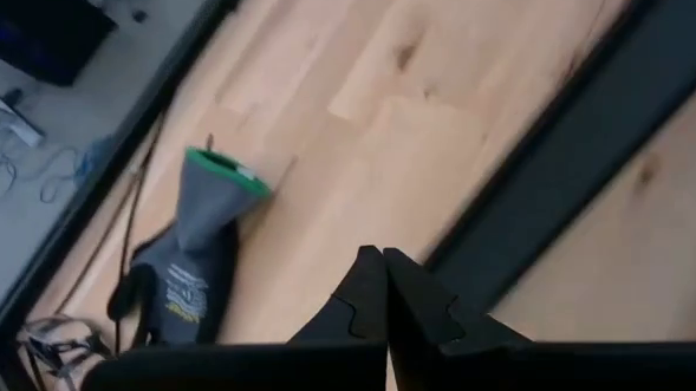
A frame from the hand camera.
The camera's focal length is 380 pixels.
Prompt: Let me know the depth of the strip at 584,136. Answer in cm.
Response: About 24.6cm.

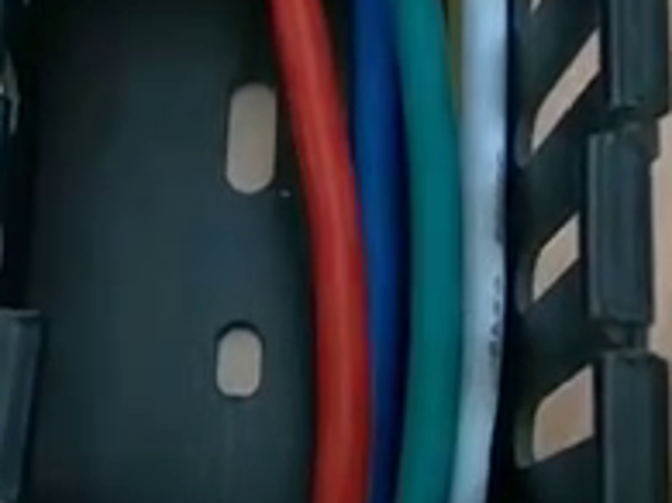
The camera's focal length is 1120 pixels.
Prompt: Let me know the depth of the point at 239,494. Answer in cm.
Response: About 10.4cm.

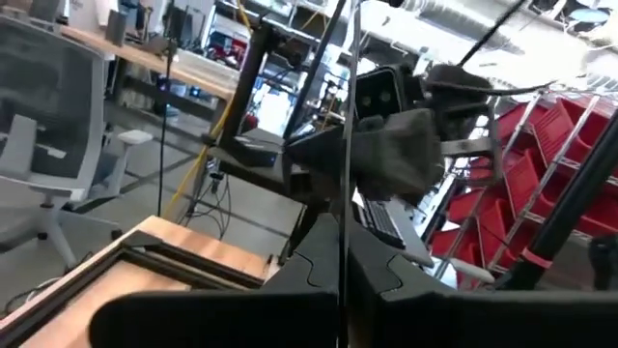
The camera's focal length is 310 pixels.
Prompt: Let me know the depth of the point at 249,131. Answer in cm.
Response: About 109.1cm.

